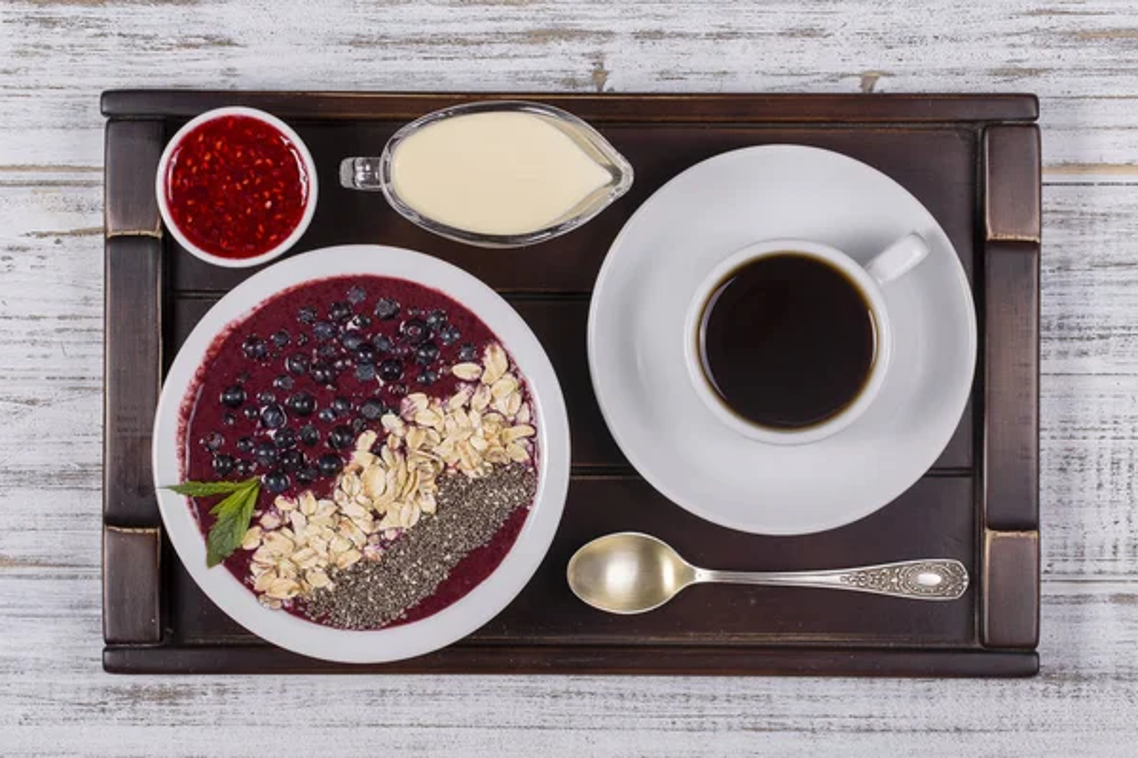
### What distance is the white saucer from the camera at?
60.8cm.

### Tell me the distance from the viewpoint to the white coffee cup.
58.1cm.

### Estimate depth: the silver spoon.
63.0cm.

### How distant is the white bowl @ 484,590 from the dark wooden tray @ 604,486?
6.3cm.

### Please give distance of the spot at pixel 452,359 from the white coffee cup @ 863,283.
15.5cm.

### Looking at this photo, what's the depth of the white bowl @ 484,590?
61.3cm.

